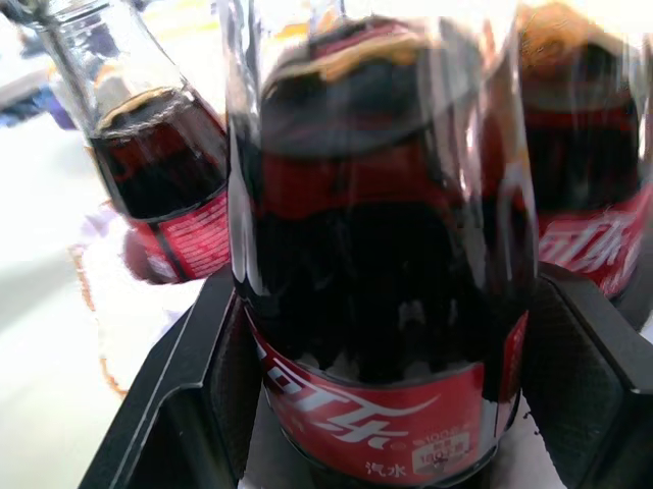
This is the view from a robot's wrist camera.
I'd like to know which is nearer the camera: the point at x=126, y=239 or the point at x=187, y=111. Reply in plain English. The point at x=187, y=111 is closer to the camera.
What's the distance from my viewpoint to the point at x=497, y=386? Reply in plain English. 6.4 centimeters.
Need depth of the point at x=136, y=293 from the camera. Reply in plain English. It's roughly 14.2 centimeters from the lens.
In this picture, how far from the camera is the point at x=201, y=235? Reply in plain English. Its depth is about 14.5 centimeters.
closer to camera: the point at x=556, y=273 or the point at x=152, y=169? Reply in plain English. Closer: the point at x=556, y=273
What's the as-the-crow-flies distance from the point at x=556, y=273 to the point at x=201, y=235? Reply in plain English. That's roughly 11.2 centimeters.
